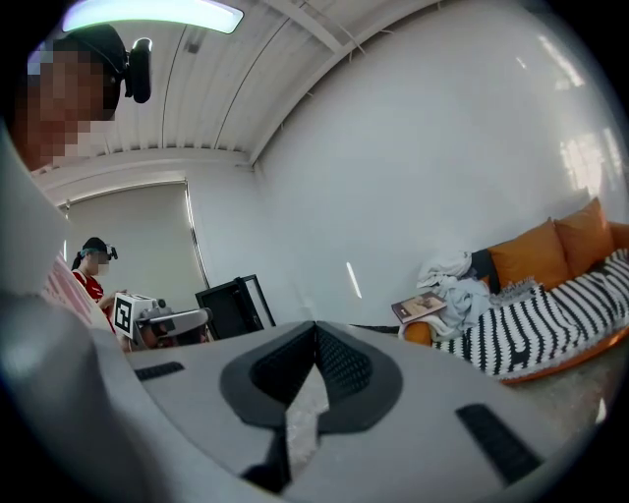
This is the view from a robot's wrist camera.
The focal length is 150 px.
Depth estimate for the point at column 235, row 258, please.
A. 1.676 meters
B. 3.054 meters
A
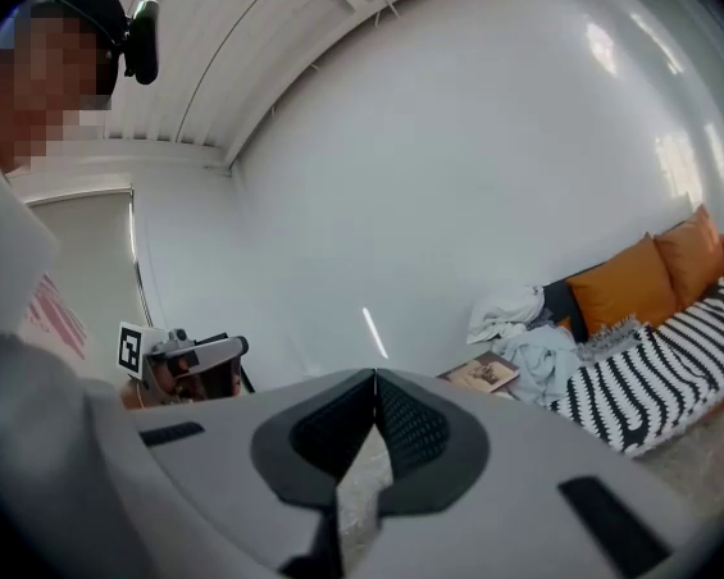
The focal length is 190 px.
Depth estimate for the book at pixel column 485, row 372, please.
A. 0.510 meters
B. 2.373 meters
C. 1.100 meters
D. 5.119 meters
A
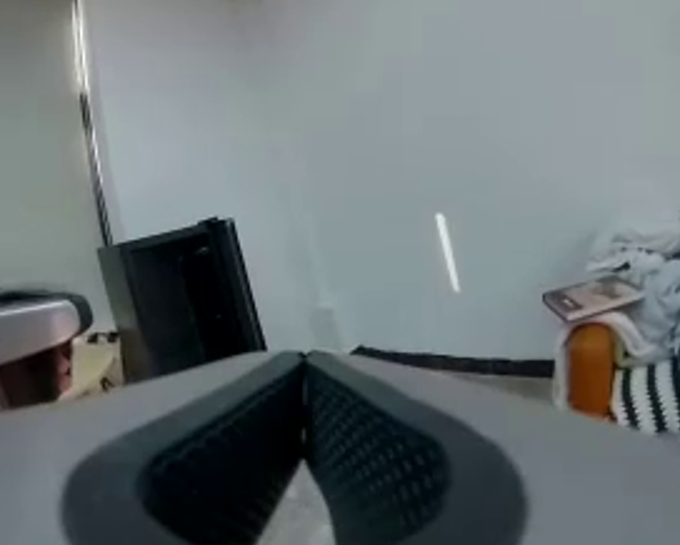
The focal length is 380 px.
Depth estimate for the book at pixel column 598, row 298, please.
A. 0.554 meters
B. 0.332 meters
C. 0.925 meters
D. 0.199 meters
C
